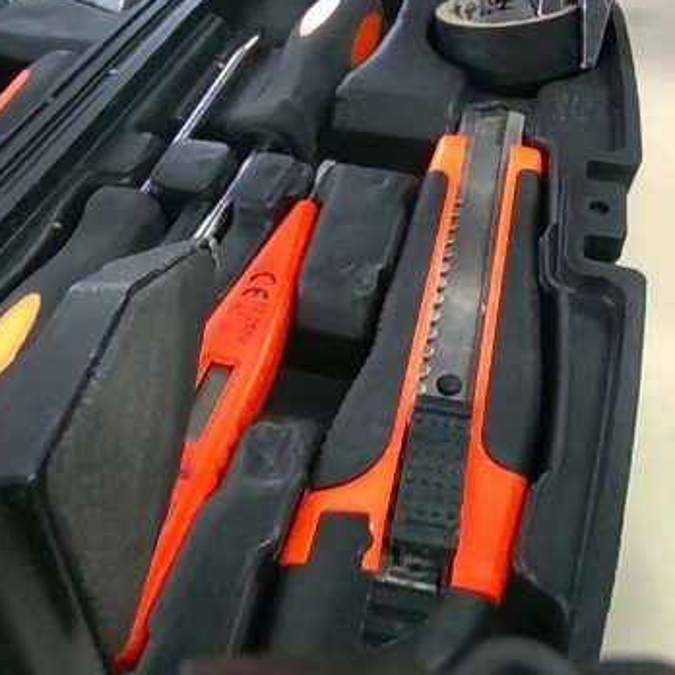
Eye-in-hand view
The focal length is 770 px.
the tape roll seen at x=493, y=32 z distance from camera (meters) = 0.224
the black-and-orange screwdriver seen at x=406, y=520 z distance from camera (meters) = 0.126
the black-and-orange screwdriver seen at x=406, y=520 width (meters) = 0.035
